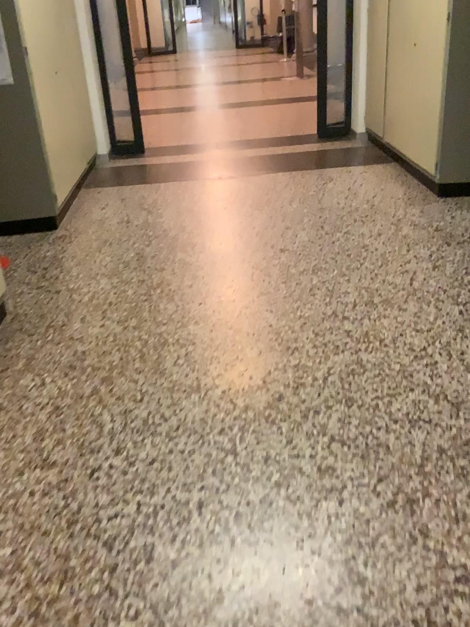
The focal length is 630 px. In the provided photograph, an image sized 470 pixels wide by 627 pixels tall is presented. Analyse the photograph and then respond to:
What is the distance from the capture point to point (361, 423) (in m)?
2.21

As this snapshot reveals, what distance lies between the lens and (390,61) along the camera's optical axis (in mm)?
4976

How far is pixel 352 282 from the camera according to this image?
3.28 metres

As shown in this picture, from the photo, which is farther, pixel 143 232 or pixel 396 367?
pixel 143 232

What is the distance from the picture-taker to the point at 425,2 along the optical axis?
162 inches

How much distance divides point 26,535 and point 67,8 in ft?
14.5

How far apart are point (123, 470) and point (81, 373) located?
0.68 m

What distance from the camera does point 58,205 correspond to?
452cm

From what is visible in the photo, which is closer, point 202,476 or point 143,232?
point 202,476

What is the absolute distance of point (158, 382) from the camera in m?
2.54

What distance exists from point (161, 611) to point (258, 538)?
0.34 m

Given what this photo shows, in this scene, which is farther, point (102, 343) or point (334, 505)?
point (102, 343)

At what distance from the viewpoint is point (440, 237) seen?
3.77 meters

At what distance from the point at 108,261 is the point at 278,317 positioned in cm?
131

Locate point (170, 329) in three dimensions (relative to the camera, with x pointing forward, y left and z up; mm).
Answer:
(2942, 306, -75)

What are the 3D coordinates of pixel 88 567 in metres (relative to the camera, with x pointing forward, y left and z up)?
(1.70, 0.40, -0.69)

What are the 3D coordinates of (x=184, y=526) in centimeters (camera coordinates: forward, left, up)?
(182, 15, -62)

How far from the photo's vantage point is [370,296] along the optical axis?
3108 mm

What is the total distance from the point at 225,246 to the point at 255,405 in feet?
5.63

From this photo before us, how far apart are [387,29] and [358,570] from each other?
450cm

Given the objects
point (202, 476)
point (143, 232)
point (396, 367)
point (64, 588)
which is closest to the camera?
point (64, 588)

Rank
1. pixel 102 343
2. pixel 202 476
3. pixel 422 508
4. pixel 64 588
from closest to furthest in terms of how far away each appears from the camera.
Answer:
pixel 64 588
pixel 422 508
pixel 202 476
pixel 102 343

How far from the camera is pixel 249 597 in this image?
1.59 metres
